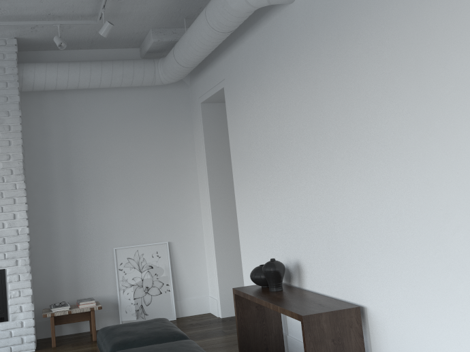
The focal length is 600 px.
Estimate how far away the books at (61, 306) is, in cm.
636.6
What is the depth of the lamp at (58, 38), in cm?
580.3
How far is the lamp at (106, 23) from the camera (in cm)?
551.0
